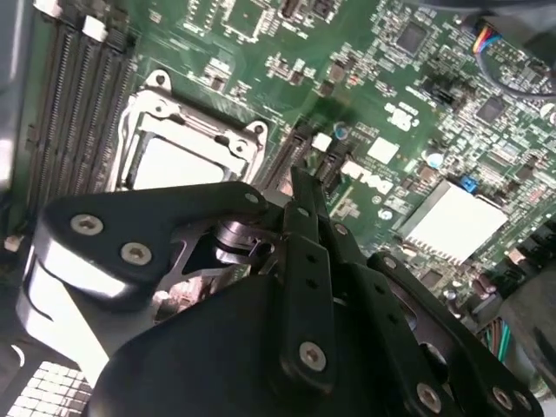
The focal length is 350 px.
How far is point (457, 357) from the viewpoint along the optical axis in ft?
0.307

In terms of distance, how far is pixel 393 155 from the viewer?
0.196 metres

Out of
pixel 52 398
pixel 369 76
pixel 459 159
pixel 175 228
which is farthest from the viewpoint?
pixel 52 398

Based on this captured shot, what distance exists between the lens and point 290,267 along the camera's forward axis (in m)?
0.088

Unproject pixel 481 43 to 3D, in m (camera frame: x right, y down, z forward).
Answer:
(0.089, -0.071, 0.148)

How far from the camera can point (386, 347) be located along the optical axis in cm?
7.5

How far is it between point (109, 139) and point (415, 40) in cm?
17.0

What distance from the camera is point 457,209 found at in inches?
7.92

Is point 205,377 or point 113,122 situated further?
point 113,122

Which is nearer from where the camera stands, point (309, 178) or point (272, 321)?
point (272, 321)

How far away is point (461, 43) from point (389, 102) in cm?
4.2

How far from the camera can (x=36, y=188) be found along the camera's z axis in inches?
8.29

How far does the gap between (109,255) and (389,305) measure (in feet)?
0.227

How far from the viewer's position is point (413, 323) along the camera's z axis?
0.107 metres

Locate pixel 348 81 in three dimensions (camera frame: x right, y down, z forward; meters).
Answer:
(0.037, -0.064, 0.176)

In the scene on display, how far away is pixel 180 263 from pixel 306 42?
125 mm

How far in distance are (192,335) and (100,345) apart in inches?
0.69

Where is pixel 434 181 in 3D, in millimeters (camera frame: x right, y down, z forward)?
(94, -15, 204)

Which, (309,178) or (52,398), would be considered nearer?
(309,178)

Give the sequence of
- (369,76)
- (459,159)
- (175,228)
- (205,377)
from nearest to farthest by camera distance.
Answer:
(205,377), (175,228), (369,76), (459,159)

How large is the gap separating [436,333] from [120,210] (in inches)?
3.73

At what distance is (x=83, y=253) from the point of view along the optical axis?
68 millimetres

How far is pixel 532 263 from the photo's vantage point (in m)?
0.215
